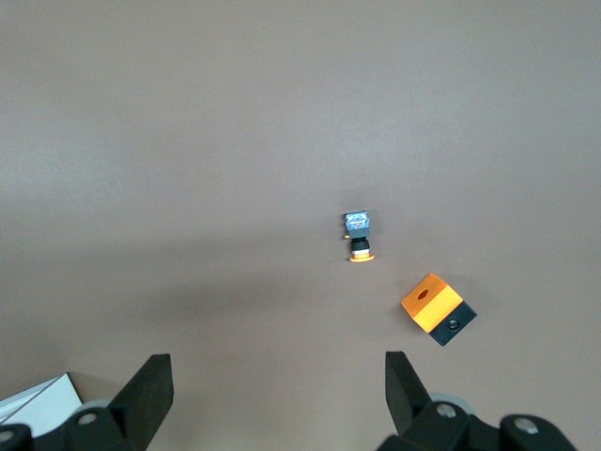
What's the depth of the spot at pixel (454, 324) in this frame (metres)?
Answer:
About 0.526 m from the camera.
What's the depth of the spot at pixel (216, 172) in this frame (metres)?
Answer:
I'd estimate 0.576 m.
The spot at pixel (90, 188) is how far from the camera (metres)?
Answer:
It's roughly 0.584 m from the lens.
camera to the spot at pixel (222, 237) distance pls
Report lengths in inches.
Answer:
Maybe 23.2 in.
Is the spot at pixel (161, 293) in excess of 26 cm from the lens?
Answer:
yes
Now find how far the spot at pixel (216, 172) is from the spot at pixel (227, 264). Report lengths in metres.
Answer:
It's about 0.150 m.
